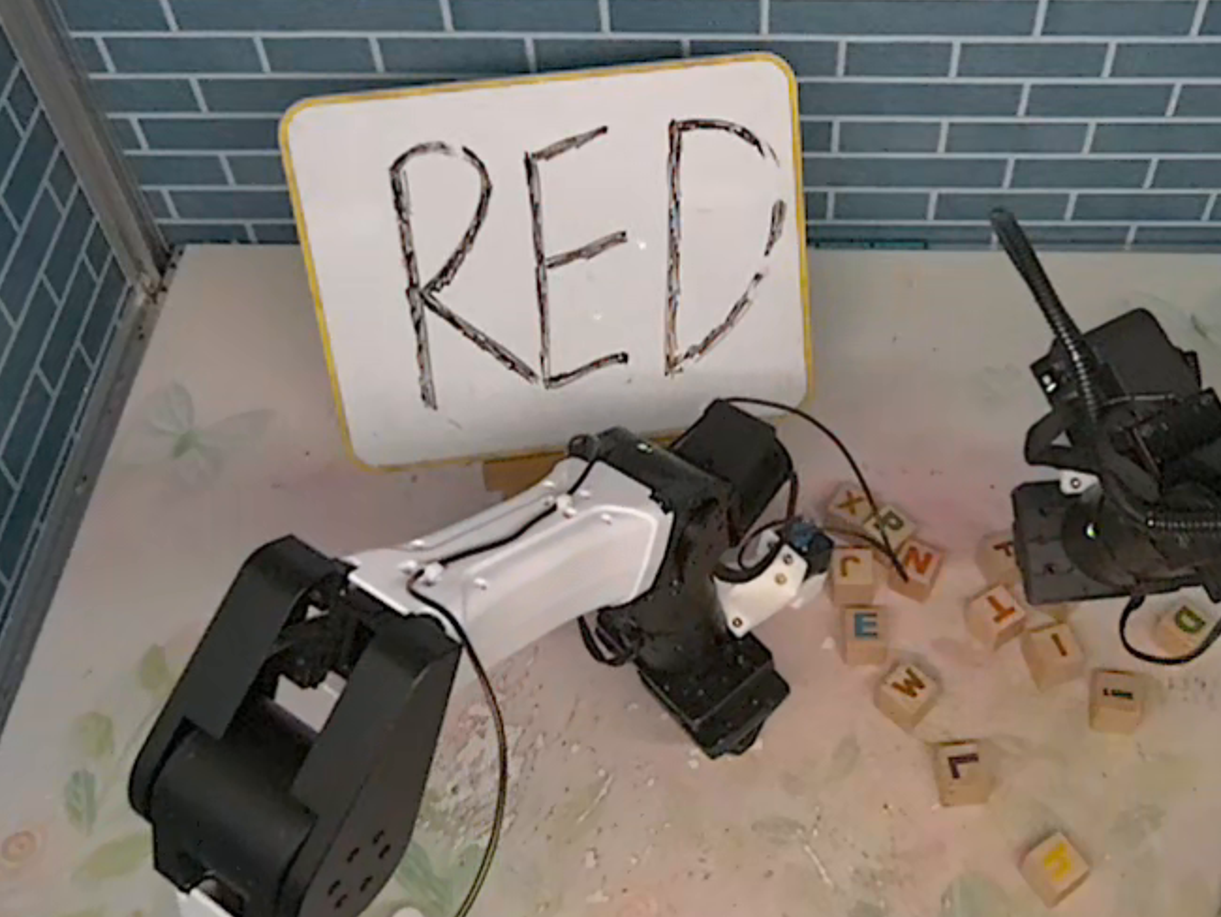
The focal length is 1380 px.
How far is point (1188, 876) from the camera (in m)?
0.881
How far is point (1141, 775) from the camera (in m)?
0.930
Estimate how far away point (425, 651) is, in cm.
50.9
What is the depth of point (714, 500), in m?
0.710
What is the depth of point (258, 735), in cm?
52.5
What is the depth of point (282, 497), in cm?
107.1
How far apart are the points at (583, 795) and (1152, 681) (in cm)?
40.2
